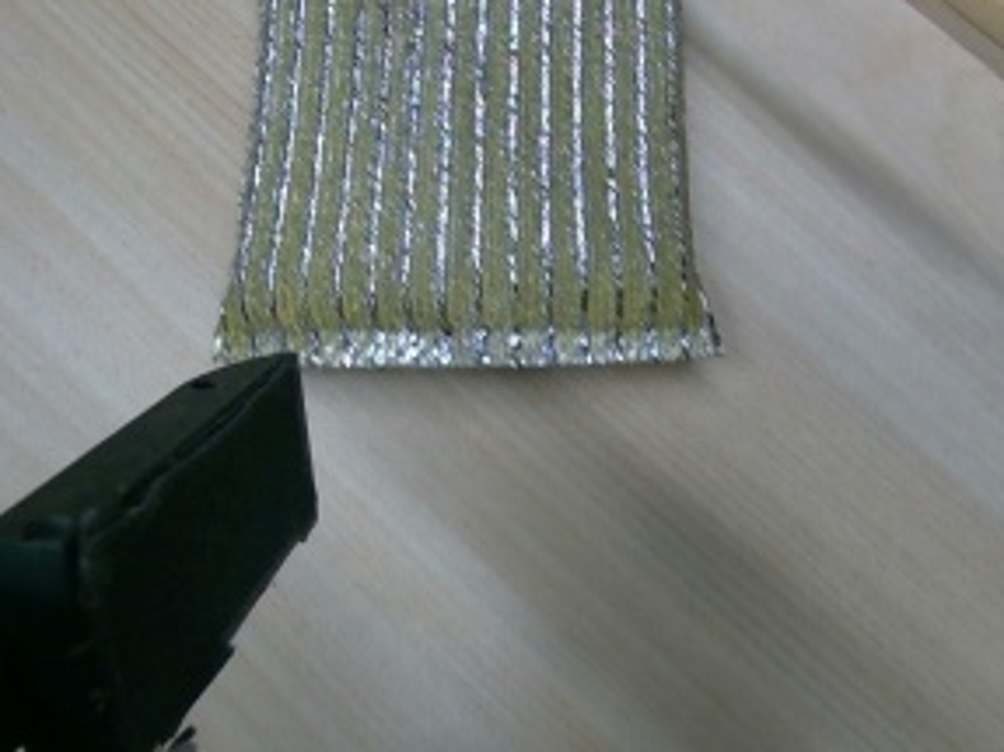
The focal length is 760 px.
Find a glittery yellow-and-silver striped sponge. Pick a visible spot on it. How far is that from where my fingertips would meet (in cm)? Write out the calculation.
Where the fingertips would meet: at (671, 376), depth ≈ 11.2 cm
Glittery yellow-and-silver striped sponge: at (467, 201), depth ≈ 16.0 cm
Ahead = object depth − fingertip depth = 16.0 − 11.2 = 4.8 cm
Right of the fingertips ≈ -3.9 cm
Down from the fingertips ≈ -3.4 cm
Total distance = √(ahead² + right² + down²) = √(4.8² + (-3.9)² + (-3.4)²) = 7.1 cm
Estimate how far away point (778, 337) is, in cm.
15.6
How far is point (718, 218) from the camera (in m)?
0.160
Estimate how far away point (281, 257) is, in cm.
15.6
